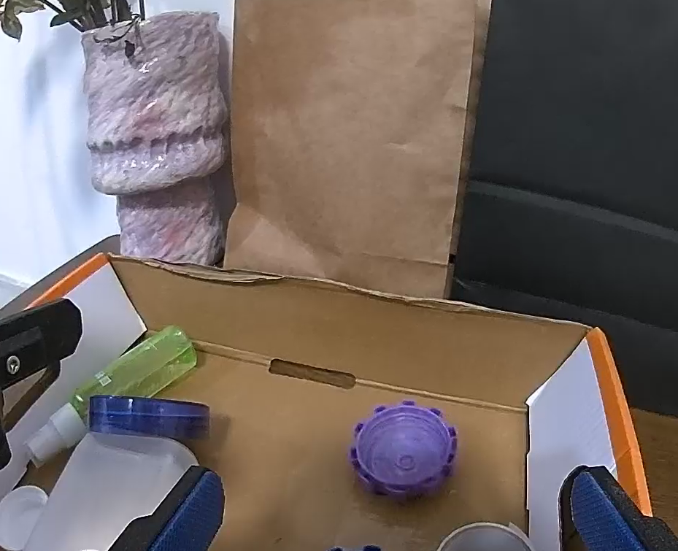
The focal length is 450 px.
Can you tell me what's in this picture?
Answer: An open cardboard box with orange edges holds a purple lid, a green bottle, a blue round piece and some whitish containers, with a brown paper bag and a pinkish vase behind it.
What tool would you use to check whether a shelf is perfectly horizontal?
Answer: A spirit level
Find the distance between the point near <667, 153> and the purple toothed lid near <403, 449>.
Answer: 212 millimetres.
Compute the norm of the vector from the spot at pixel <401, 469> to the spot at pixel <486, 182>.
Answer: 160 millimetres.
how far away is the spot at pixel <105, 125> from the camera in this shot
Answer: 312 millimetres.
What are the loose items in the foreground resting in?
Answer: They are resting in an open cardboard box.
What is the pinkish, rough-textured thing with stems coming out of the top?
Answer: It is a vase holding some plant stems.
